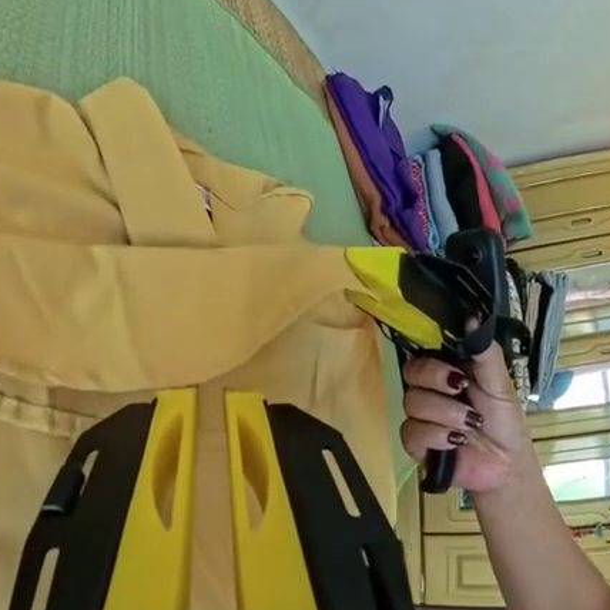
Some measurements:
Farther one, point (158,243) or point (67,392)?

point (158,243)

